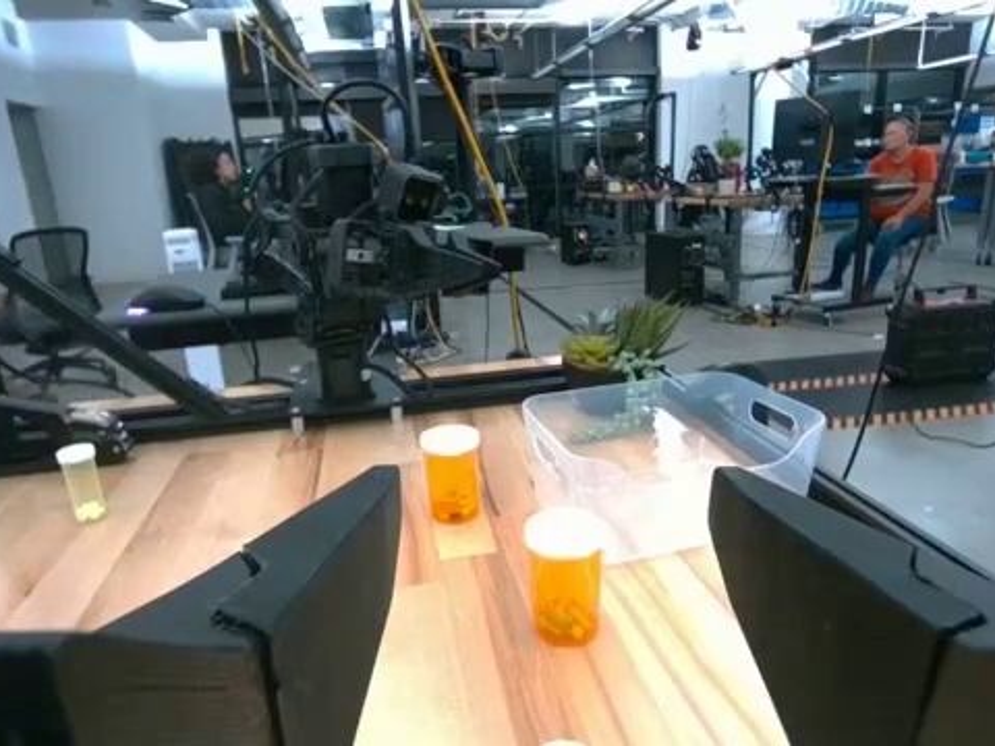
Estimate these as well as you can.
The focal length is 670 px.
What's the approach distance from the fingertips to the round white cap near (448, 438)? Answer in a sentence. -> The approach depth from the fingertips to the round white cap near (448, 438) is about 37.0 cm.
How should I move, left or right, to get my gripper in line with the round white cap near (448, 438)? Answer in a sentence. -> To line up with the round white cap near (448, 438), the gripper must shift left.
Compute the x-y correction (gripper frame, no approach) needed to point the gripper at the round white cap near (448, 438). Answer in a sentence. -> To center the round white cap near (448, 438) on the tool axis, the gripper moves 5.1 cm to the left and 16.9 cm down.
